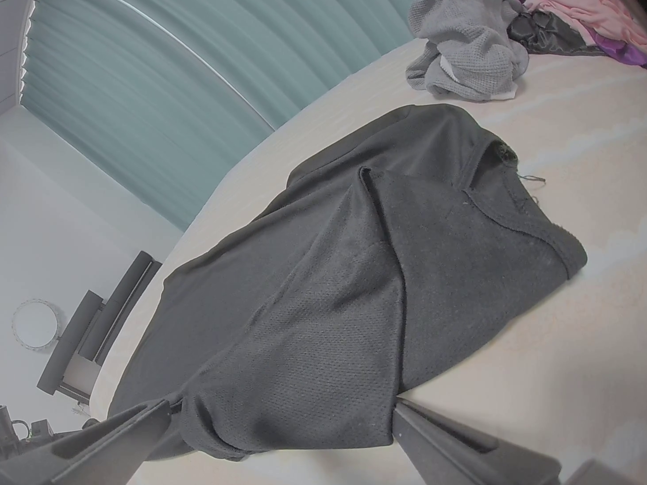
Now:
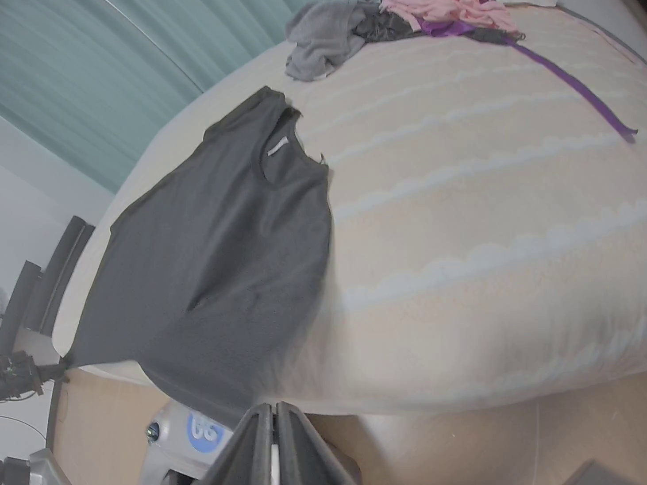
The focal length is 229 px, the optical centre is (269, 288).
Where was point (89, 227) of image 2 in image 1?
[155, 263]
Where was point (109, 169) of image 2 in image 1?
[179, 207]
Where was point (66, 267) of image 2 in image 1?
[128, 300]
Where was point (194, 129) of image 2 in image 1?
[268, 174]
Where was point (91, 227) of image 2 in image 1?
[158, 263]
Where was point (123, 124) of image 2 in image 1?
[193, 163]
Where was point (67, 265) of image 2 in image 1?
[129, 299]
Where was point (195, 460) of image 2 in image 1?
out of view
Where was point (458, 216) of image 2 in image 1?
out of view
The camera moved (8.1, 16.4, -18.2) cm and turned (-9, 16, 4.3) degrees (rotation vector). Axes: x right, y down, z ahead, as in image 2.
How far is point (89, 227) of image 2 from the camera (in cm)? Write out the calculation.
Same point in image 1: (155, 263)
Lens distortion: too large to triangulate
Depth by eye ~ 196.0 cm
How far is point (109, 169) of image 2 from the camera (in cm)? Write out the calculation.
Same point in image 1: (179, 207)
Lens distortion: too large to triangulate
Depth by eye ~ 192.2 cm
